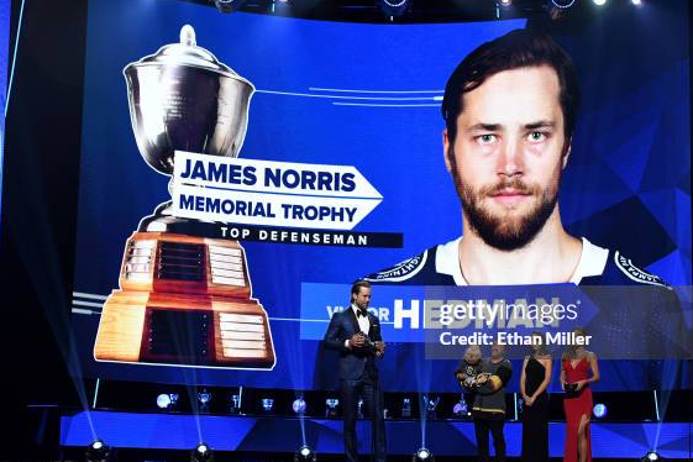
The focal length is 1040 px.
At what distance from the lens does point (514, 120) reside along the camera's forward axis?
11.3 metres

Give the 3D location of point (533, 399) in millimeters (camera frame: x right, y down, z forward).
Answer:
(1614, 1459, 9013)

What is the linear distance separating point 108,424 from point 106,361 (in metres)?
0.66

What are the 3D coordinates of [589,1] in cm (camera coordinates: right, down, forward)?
(268, -252, 1149)

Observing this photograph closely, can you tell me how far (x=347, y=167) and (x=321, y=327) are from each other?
1.81 m

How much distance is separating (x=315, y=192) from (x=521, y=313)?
8.57 ft

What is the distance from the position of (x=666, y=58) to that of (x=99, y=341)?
6.74 m

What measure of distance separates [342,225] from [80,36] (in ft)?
11.2

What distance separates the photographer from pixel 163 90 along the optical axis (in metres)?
11.3

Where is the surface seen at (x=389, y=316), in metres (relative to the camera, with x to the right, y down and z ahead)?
(0.47, 0.94, 11.41)

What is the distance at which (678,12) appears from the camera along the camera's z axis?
11.3 m

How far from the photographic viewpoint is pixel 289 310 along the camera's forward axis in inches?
447

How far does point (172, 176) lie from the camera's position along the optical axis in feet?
37.0

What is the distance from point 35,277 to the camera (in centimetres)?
1044

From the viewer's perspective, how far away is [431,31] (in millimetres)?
11851

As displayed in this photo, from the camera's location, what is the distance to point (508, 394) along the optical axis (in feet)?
36.4

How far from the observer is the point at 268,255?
11406 millimetres

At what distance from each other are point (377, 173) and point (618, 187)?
263 centimetres
